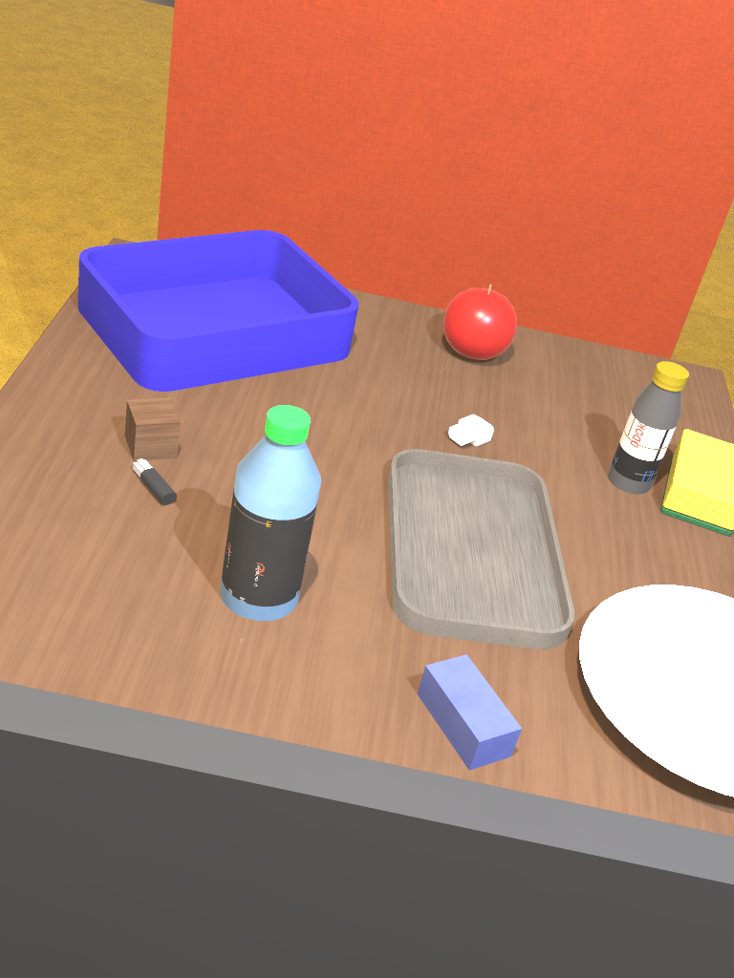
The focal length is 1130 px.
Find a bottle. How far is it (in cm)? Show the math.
Position in the image: (271, 520)
Edges: (232, 506), (314, 519)
Span in pixels = sqrt((314 - 232)^2 + (519 - 506)^2) = 83 px
True span: about 5.9 cm
Depth = focal length * true span / span in pixels = 1130 * 5.9 / 83 = 80.3 cm
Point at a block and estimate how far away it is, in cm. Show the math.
Position in the image: (468, 712)
Edges: (436, 663), (501, 758)
Span in pixels = sqrt((501 - 436)^2 + (758 - 663)^2) = 115 px
True span: about 8.0 cm
Depth = focal length * true span / span in pixels = 1130 * 8.0 / 115 = 78.6 cm
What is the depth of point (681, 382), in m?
1.012
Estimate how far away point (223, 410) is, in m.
1.064
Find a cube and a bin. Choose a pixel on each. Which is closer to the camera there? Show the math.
Cube: at (152, 429), depth: about 96.3 cm
Bin: at (214, 299), depth: about 122.5 cm
Comparison: 96.3 < 122.5
Answer: cube
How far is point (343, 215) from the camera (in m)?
1.537
